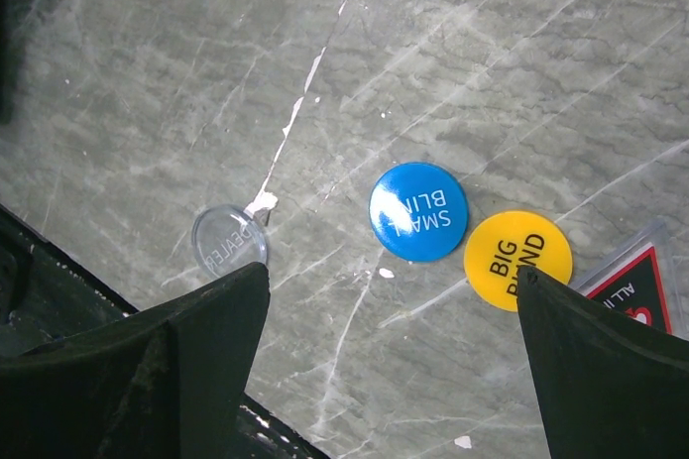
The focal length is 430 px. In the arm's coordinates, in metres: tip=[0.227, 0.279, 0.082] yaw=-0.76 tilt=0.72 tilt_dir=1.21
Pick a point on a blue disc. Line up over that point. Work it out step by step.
Blue disc: pixel (418, 198)
Where the gripper would land: (439, 229)
Gap right in the picture: about -0.011 m
Gap up in the picture: about 0.014 m
Picture right, in the arm's axes = (cos(yaw), sin(yaw)) = (cos(-0.76), sin(-0.76)) = (0.725, -0.689)
Picture up, in the arm's axes = (-sin(yaw), cos(yaw)) = (0.689, 0.725)
Move = gap right * picture right + gap up * picture up = -0.011 * (0.725, -0.689) + 0.014 * (0.689, 0.725) = (0.002, 0.018) m
New position = tip + move = (0.227, 0.279) + (0.002, 0.018) = (0.229, 0.297) m
Length of the move = sqrt(0.002^2 + 0.018^2) = 0.018 m
Lined up to begin with (within 0.02 m)? 0.018 < 0.02, so yes
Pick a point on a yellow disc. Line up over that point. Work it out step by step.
Yellow disc: pixel (517, 240)
Where the gripper would land: (439, 229)
Gap right in the picture: about 0.037 m
Gap up in the picture: about -0.003 m
Picture right, in the arm's axes = (cos(yaw), sin(yaw)) = (cos(-0.76), sin(-0.76)) = (0.725, -0.689)
Picture up, in the arm's axes = (-sin(yaw), cos(yaw)) = (0.689, 0.725)
Move = gap right * picture right + gap up * picture up = 0.037 * (0.725, -0.689) + (-0.003) * (0.689, 0.725) = (0.025, -0.028) m
New position = tip + move = (0.227, 0.279) + (0.025, -0.028) = (0.252, 0.251) m
Length of the move = sqrt(0.025^2 + (-0.028)^2) = 0.038 m
Lined up to begin with (within 0.02 m)? 0.038 >= 0.02, so no
